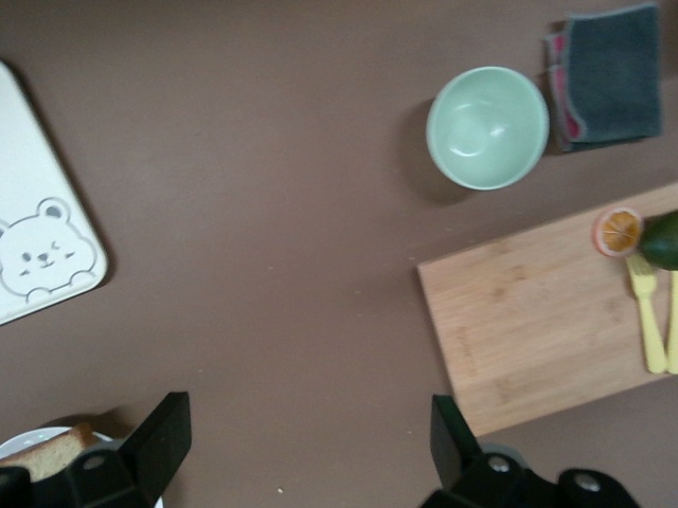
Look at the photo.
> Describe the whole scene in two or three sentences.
Several kitchen items are spread around a plain brown surface, with the middle left mostly clear. A light wooden board on the right holds a citrus slice, a dark green item and yellow utensils, while a bowl and folded cloths sit above it. On the left are a white item with a bear drawing and, lower down, a piece of bread on a white plate, with two black gripper fingers at the bottom edge.
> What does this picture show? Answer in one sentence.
A robot gripper is over a brown surface that holds kitchen items such as a bowl, a wooden board, folded cloths and a plate with bread.
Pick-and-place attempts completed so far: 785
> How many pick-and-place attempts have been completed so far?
785 attempts
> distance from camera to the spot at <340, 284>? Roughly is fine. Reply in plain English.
Depth: 49 cm.
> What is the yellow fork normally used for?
Picking up and eating food
